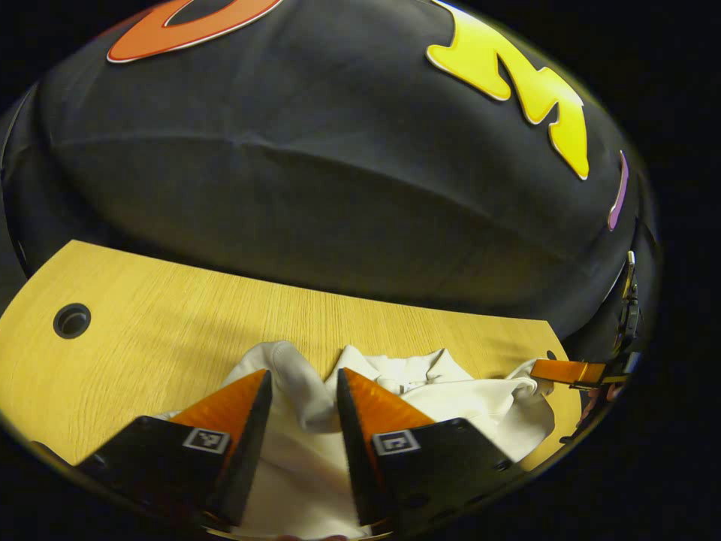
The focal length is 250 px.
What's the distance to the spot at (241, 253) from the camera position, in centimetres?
29.4
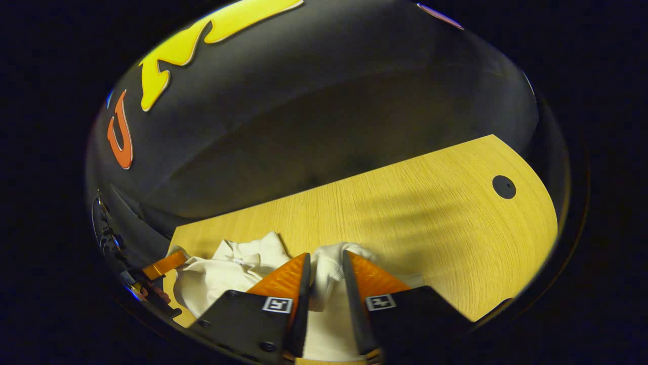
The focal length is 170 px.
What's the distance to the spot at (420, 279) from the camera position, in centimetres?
13.9
